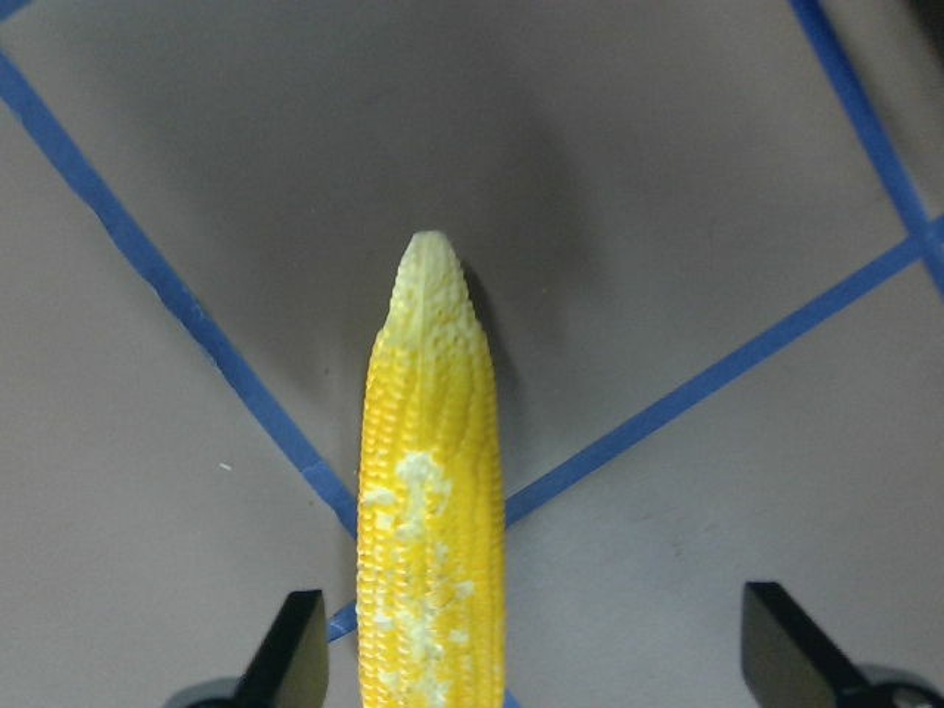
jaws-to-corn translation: left by 2.7 centimetres / up by 0.3 centimetres / forward by 5.6 centimetres
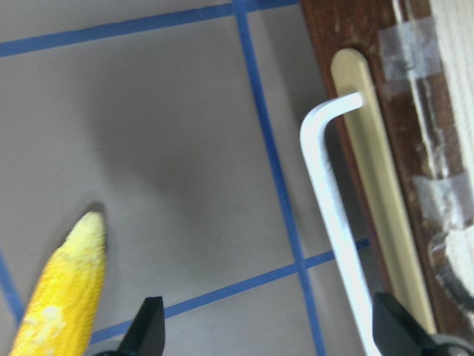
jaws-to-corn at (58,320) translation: left by 14.5 centimetres / down by 5.5 centimetres / forward by 8.3 centimetres
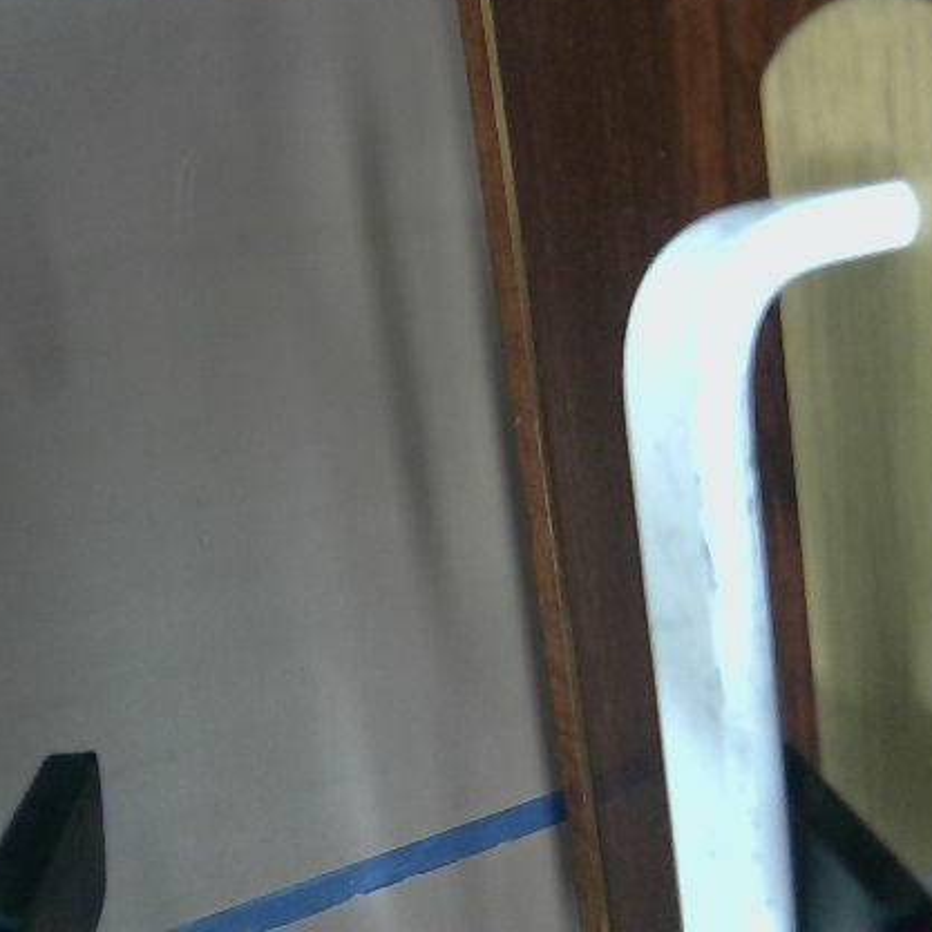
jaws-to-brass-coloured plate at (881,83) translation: right by 6.6 centimetres / up by 10.3 centimetres / back by 0.2 centimetres
